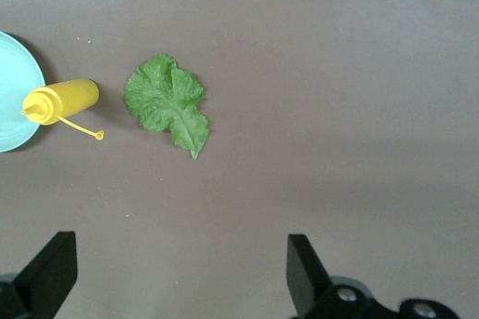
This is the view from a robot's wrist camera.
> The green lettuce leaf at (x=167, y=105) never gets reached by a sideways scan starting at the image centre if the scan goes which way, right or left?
right
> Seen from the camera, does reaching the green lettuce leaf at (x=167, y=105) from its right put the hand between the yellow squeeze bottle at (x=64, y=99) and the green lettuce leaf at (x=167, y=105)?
no
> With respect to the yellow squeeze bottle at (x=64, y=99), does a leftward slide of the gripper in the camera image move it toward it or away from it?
toward it
